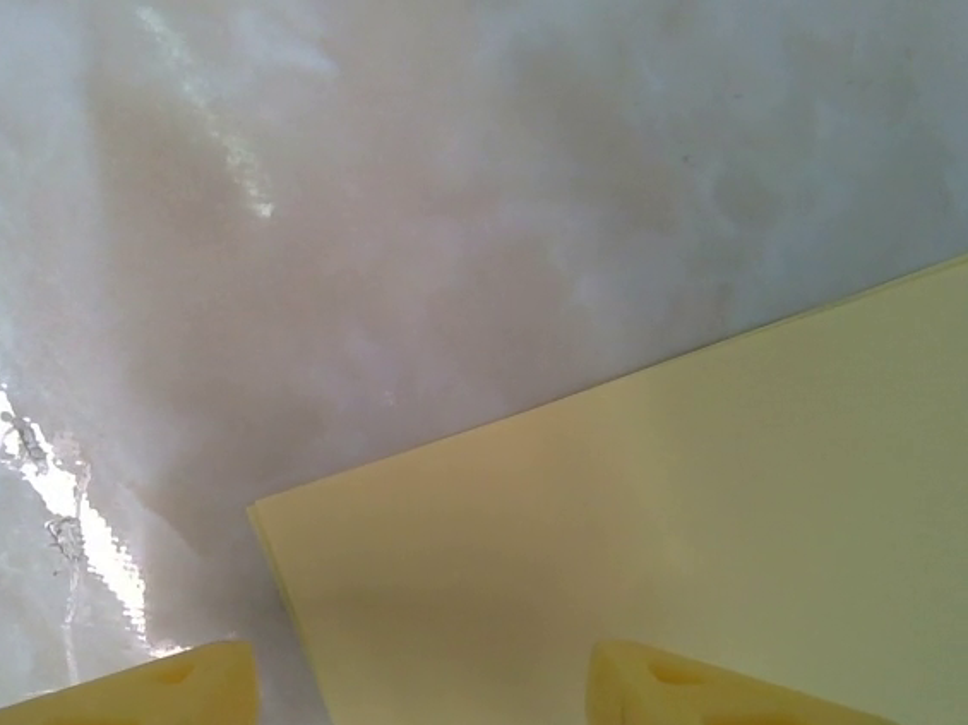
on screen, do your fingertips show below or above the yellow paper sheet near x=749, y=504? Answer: below
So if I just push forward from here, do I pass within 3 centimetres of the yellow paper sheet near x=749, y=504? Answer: no
